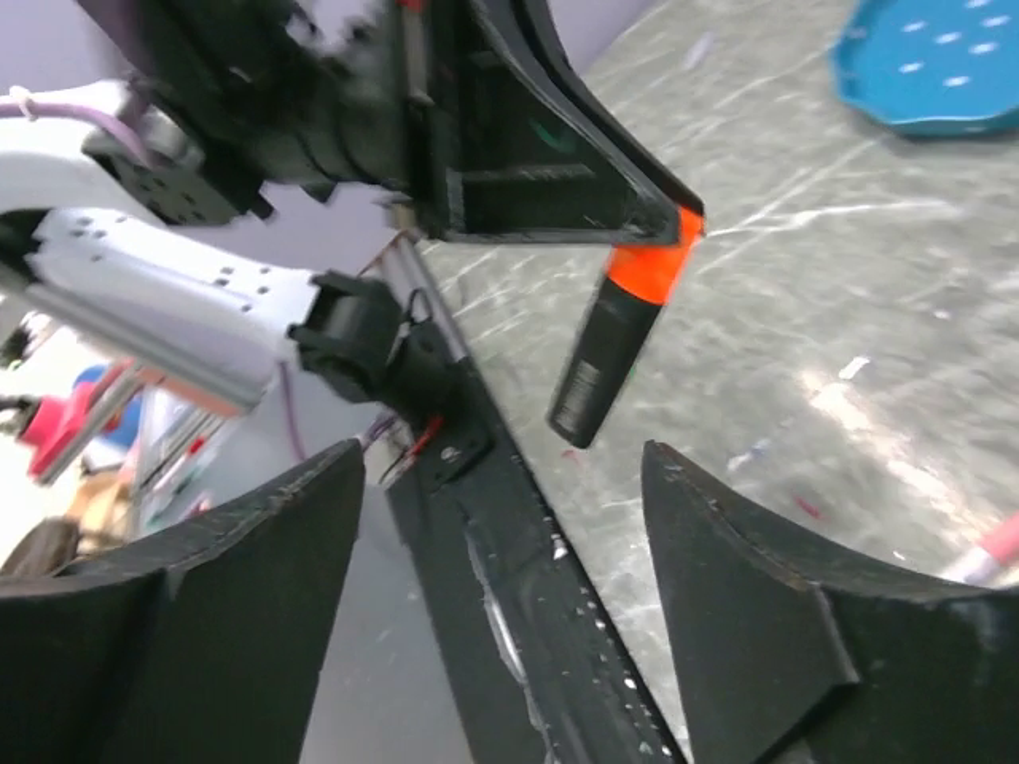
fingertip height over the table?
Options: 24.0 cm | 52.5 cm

24.0 cm

